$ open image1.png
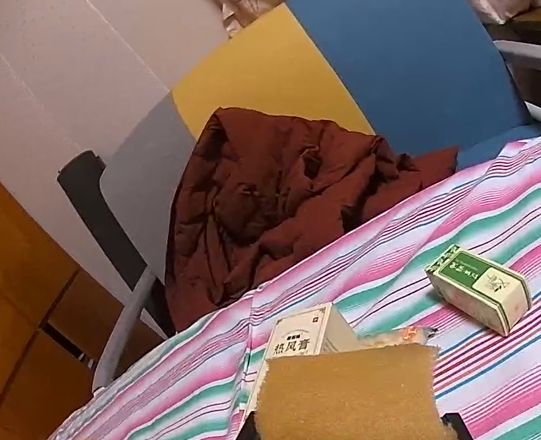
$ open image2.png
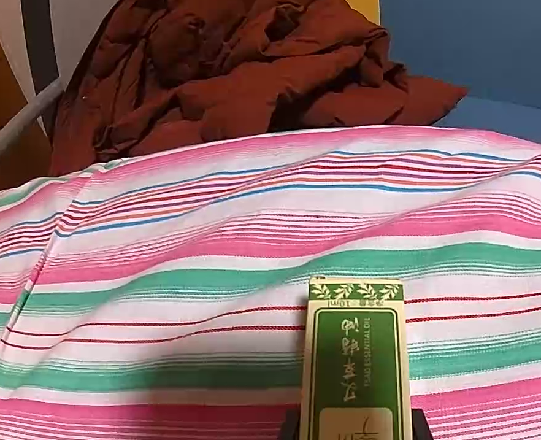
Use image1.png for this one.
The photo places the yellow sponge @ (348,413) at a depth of 89 millimeters.
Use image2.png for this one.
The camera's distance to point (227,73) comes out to 545 millimeters.
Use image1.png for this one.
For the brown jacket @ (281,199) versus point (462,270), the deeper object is the brown jacket @ (281,199).
